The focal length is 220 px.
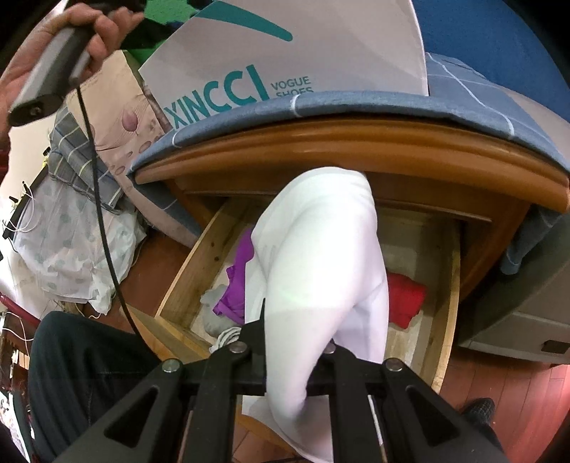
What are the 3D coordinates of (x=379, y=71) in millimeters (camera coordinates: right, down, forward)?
(70, -126, 111)

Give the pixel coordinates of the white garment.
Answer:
(321,271)

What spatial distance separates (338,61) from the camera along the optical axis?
118 millimetres

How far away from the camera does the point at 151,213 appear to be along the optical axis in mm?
699

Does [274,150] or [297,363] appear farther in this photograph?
[274,150]

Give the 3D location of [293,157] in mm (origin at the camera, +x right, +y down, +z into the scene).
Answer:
(7, -64, 151)

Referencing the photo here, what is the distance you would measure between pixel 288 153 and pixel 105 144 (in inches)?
29.34

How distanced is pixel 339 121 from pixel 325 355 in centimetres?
13.6

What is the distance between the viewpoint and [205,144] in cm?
18.6

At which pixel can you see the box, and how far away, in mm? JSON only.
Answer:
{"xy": [285, 64], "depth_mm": 137}

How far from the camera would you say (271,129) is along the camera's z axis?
15.2 centimetres

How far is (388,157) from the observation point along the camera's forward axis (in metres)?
0.118

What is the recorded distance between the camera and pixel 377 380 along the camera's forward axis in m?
0.067

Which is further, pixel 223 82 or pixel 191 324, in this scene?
pixel 191 324

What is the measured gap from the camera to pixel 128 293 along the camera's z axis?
34.90 inches

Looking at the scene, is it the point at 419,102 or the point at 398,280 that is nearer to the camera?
the point at 419,102

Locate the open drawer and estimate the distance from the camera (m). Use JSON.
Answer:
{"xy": [200, 256], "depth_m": 0.356}

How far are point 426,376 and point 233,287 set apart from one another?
27.8 centimetres

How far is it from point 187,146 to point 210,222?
7.36 inches

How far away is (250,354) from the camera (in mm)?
83

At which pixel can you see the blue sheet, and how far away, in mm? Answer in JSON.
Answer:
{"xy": [356, 103], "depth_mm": 110}
